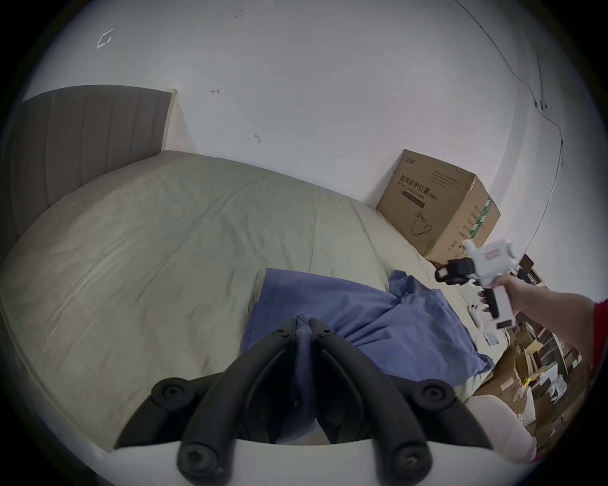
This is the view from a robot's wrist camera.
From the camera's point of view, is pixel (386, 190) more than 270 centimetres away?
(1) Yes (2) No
(2)
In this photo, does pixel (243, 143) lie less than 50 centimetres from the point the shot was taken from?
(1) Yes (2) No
(2)
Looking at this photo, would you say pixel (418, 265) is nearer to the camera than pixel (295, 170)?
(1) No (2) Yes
(2)
